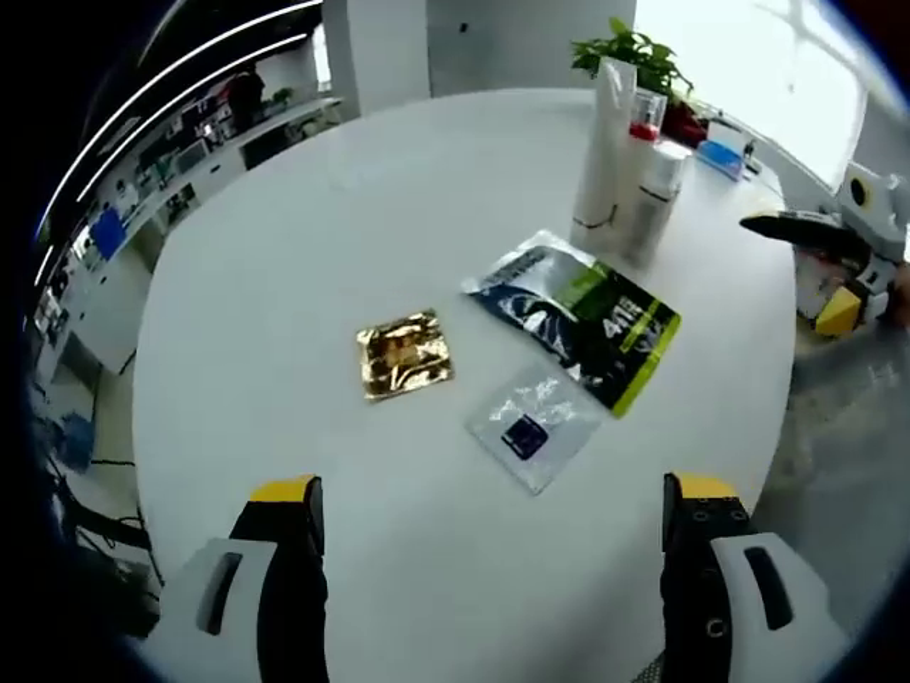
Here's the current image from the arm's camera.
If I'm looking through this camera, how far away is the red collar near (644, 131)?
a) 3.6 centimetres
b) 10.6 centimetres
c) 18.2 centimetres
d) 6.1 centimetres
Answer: c)
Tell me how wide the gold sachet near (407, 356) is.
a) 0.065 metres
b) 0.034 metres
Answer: a)
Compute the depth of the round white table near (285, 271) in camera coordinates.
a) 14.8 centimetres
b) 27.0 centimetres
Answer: b)
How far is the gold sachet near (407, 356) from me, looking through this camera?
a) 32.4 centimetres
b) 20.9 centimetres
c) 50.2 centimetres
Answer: b)
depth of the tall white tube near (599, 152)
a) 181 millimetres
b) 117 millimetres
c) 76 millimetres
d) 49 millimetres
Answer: a)
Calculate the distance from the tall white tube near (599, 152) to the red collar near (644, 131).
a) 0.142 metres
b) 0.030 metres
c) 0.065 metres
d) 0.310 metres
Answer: c)
